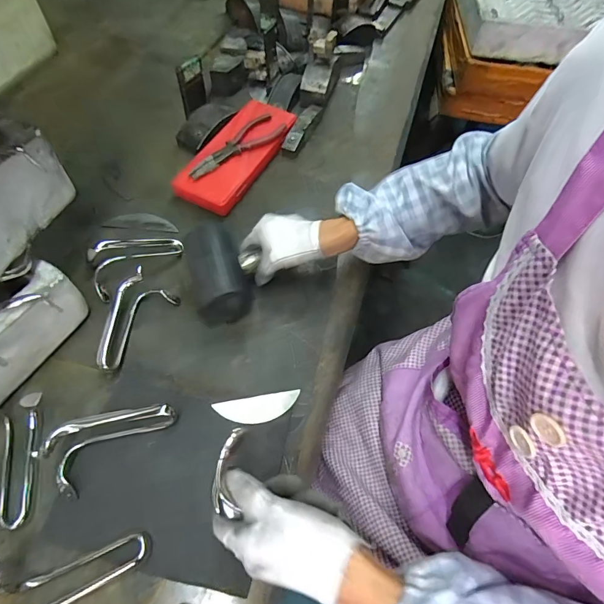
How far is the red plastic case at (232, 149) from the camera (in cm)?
63.9
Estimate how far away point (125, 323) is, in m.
0.452
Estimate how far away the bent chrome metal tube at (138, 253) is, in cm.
51.3
